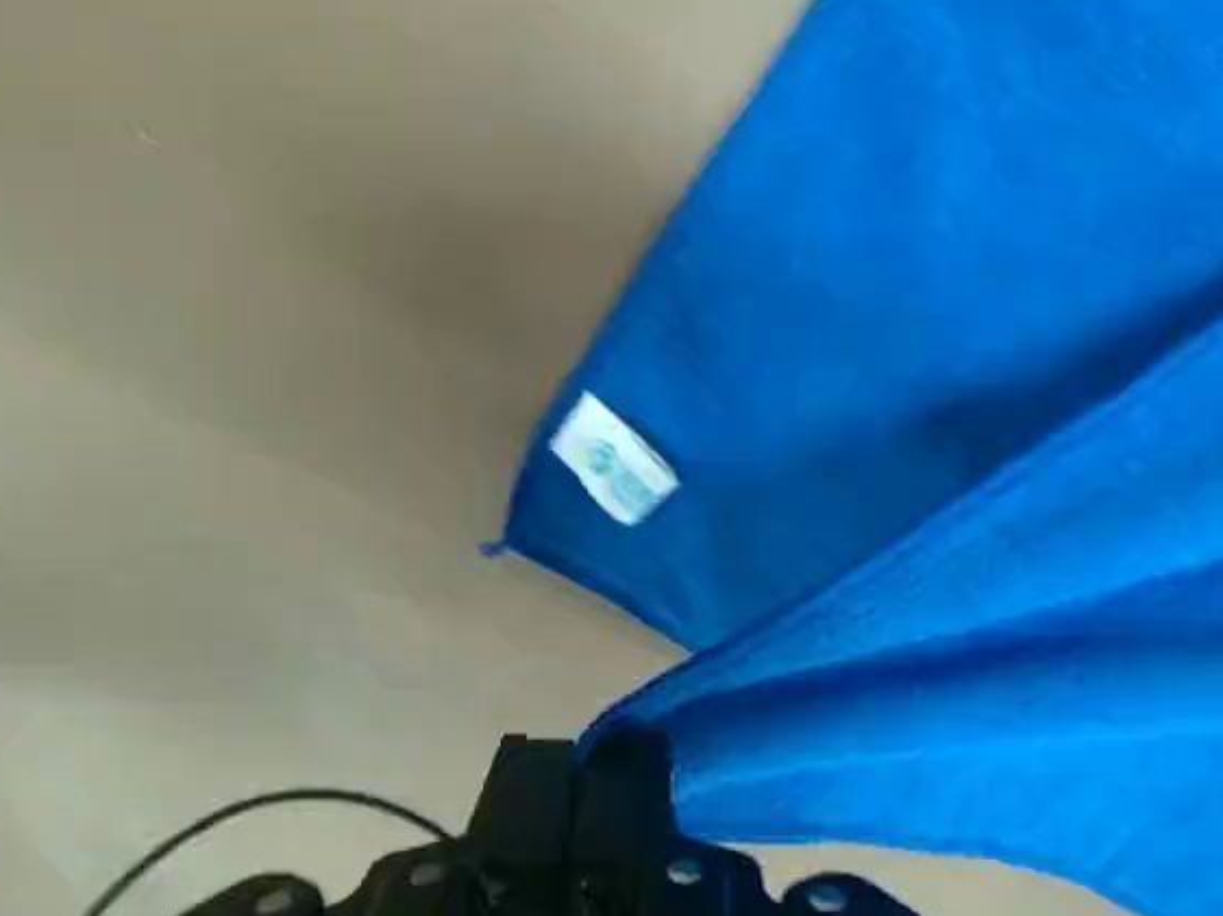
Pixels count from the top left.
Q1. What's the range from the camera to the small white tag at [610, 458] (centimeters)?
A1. 23.6 centimeters

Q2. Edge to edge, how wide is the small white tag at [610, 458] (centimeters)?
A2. 2.3 centimeters

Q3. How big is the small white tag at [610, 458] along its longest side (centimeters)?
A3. 3.5 centimeters

